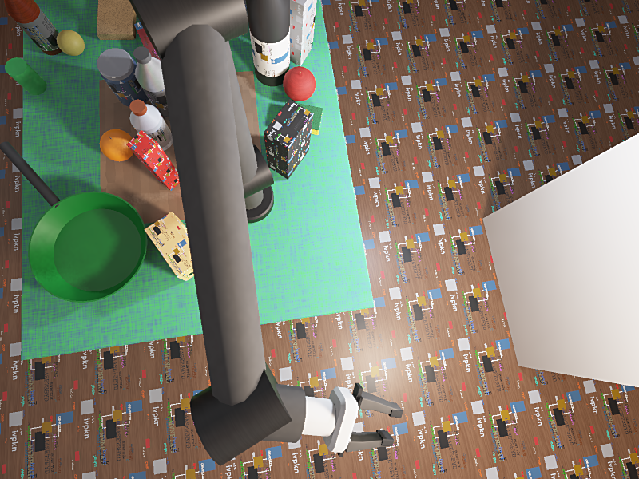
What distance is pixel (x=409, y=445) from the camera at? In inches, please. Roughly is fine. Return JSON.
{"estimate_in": 59}
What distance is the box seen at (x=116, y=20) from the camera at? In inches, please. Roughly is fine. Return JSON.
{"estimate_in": 38}
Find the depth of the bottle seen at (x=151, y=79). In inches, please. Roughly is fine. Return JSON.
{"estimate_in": 31}
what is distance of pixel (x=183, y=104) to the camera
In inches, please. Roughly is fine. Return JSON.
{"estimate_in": 15}
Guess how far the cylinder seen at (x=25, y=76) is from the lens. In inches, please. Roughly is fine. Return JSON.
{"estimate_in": 34}
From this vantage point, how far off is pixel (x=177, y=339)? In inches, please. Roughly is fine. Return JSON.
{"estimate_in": 59}
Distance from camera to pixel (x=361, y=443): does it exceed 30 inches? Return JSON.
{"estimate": false}
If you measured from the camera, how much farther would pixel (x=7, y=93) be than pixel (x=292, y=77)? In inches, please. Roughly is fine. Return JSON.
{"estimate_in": 30}
